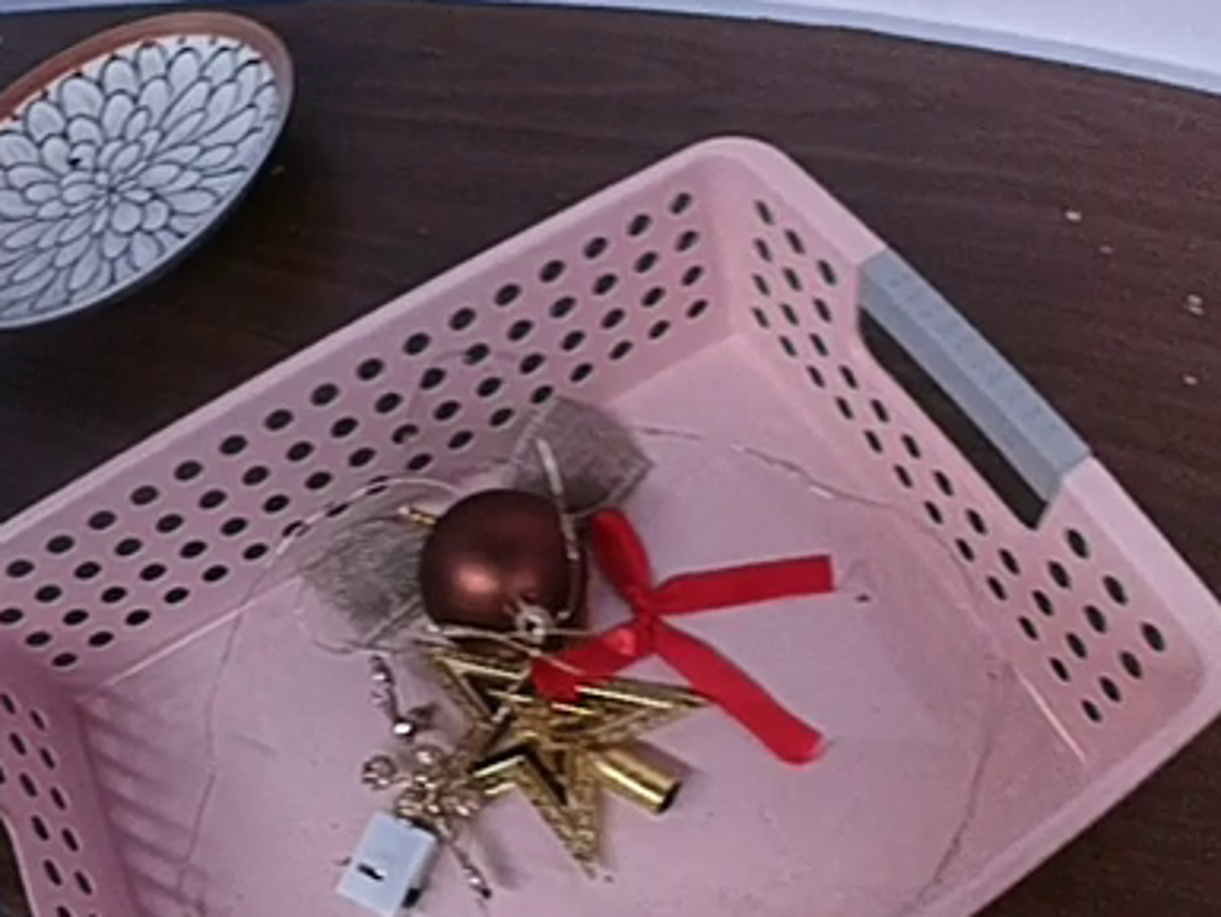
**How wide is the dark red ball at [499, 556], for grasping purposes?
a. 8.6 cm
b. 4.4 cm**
b.

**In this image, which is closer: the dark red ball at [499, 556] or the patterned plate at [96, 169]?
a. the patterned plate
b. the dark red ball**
b.

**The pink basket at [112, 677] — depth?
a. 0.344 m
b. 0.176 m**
a.

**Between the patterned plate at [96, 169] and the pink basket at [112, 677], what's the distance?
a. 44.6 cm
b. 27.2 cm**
b.

